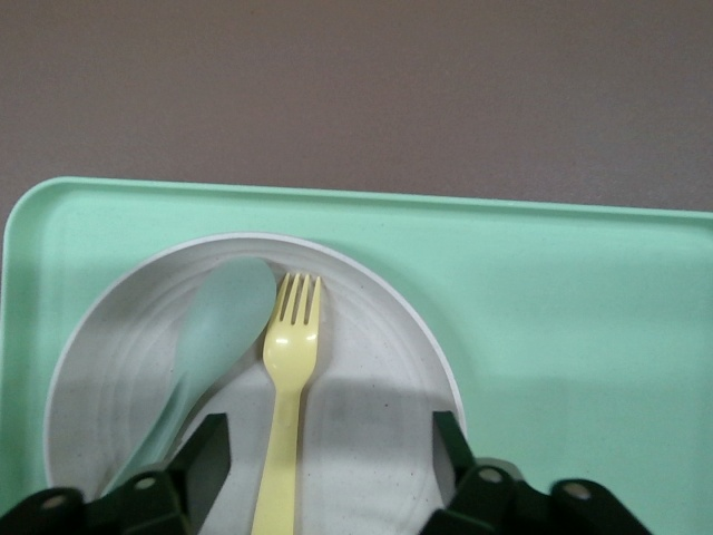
Operator: What distance is there between the plate at <368, 336> and the spot at pixel <472, 465>?
Robot: Roughly 10.5 cm in a straight line.
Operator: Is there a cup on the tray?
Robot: No, there's no cup.
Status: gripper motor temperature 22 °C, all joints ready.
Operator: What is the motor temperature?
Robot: The gripper motor temperature is 22 °C.
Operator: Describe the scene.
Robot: A pale grey plate sits on a mint green tray, with a yellow fork and a grey-green spoon lying on it. The tray rests on a plain brownish surface. Two black gripper fingers reach in from the bottom edge.
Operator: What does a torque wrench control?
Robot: How tightly a fastener is turned.
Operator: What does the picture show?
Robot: It shows a robot gripper over a plate holding a spoon and a fork on a green tray.
